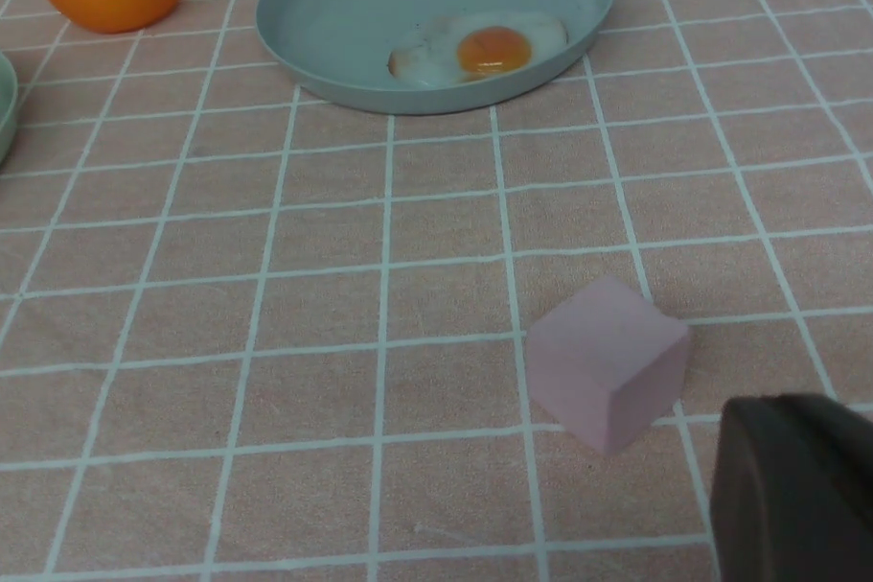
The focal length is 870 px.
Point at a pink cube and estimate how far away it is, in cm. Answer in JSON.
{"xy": [608, 348], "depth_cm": 25.4}
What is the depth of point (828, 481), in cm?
9.0
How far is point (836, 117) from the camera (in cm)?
37.6
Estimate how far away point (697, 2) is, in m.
0.457
